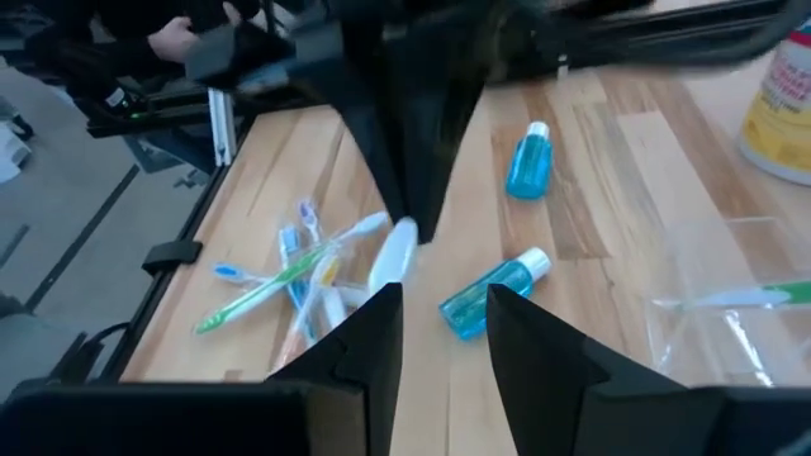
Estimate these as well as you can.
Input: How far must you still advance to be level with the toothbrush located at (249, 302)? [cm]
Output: 20.4 cm
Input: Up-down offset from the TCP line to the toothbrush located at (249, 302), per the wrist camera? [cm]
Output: down: 12.2 cm
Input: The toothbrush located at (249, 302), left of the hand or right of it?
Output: left
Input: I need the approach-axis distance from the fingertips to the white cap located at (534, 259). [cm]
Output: 19.0 cm
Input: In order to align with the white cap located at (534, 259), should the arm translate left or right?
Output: right
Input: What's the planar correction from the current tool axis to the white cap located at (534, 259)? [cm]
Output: right: 8.7 cm / down: 7.6 cm
